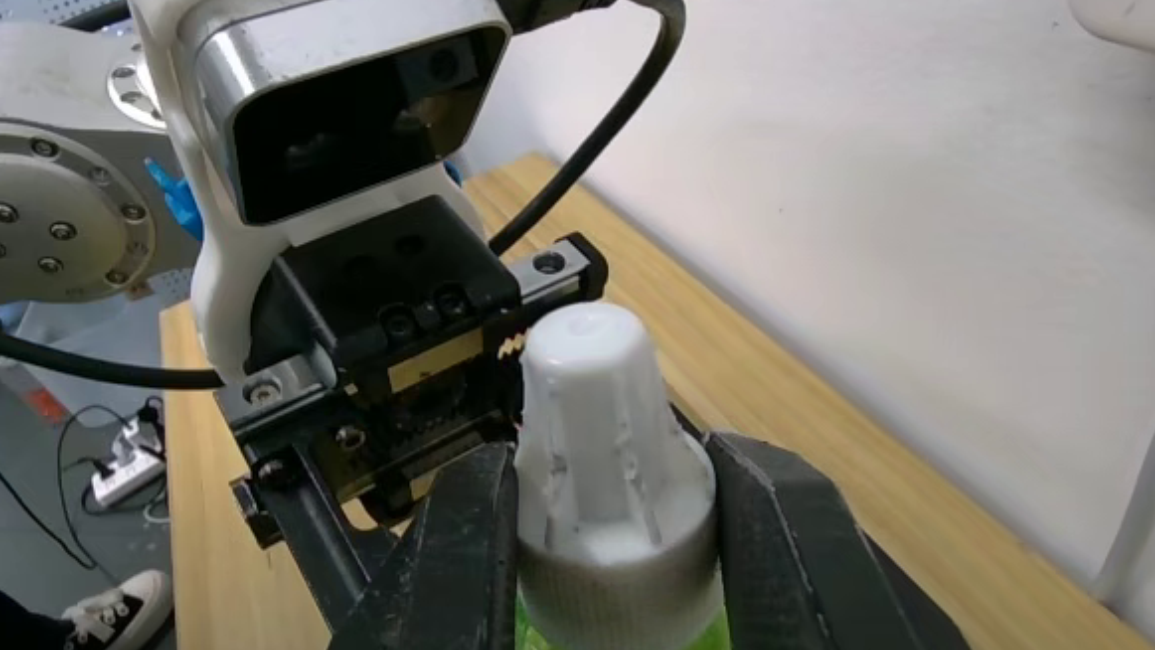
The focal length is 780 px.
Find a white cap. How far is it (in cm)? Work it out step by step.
Location: (619, 573)
Opposite edges: (520, 489), (713, 479)
Span in the image = √((713 - 520)² + (489 - 479)²) = 193 px
Real span ≈ 2.3 cm
Distance from the camera = focal length · real span / span in the image = 780 · 2.3 / 193 = 9.3 cm
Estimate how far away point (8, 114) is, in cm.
17.4
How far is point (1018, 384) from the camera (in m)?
0.29
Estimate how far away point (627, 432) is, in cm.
8.3
